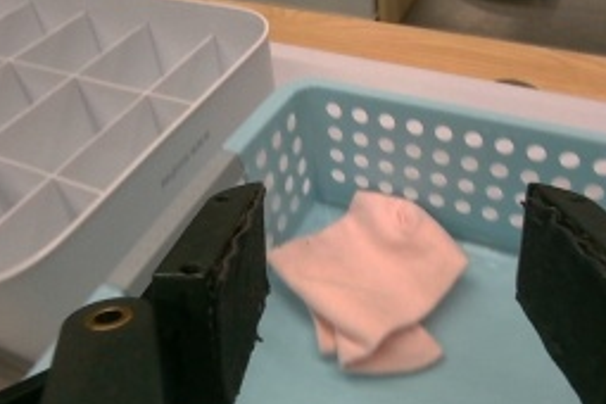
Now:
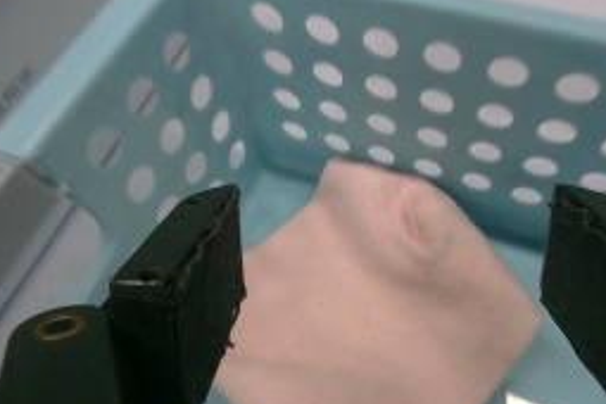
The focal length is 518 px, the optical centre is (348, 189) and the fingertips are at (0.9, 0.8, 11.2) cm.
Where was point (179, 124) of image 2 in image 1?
[286, 158]
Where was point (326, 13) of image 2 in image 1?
[362, 107]
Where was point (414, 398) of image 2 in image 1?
[401, 297]
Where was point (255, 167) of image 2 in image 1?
[313, 199]
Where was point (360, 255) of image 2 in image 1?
[371, 237]
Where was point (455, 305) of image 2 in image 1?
[423, 255]
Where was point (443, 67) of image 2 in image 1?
[415, 133]
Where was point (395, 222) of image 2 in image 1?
[393, 218]
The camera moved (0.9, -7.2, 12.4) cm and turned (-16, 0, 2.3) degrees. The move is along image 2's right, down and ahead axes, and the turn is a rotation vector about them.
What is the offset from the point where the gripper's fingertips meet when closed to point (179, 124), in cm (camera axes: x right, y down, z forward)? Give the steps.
In image 1: (286, 158)
Lens distortion: small
Without the rotation = (286, 158) rotated by (16, 0, -2.3) degrees = (278, 9)
Parallax in y = 9 - 124 = -115 px
Pixels from centre = 9 - 189 = -180 px
Depth = (focal length * move down - pixels from centre * move ahead) / parallax = (518 * (-7.2) - (-180) * 12.4) / (-115) = (-3729.6 - (-2232)) / (-115) = -1497.6 / (-115) = 13.0 cm
Right of the camera = (x - centre x) * depth / focal length = (179 - 348) * 13.0 / 518 = -4.2 cm
Down from the camera = (y - centre y) * depth / focal length = (124 - 189) * 13.0 / 518 = -1.6 cm
From the fingertips = (right, down, depth) - fingertips = (-4.2, -1.6, 13.0) - (0.9, 0.8, 11.2) = (-5.1, -2.4, 1.8) cm
Between the fingers? no
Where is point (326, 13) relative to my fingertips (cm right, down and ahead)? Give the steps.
In image 1: (362, 107)
Lens distortion: small
Without the rotation = (362, 107) rotated by (16, 0, -2.3) degrees = (357, -53)
Parallax in y = -53 - 13 = -66 px
Pixels from centre = -53 - 189 = -242 px
Depth = (focal length * move down - pixels from centre * move ahead) / parallax = (518 * (-7.2) - (-242) * 12.4) / (-66) = (-3729.6 - (-3000.8)) / (-66) = -728.8 / (-66) = 11.0 cm
Right of the camera = (x - centre x) * depth / focal length = (326 - 348) * 11.0 / 518 = -0.5 cm
Down from the camera = (y - centre y) * depth / focal length = (13 - 189) * 11.0 / 518 = -3.7 cm
From the fingertips = (right, down, depth) - fingertips = (-0.5, -3.7, 11.0) - (0.9, 0.8, 11.2) = (-1.4, -4.5, -0.2) cm
Between the fingers? no
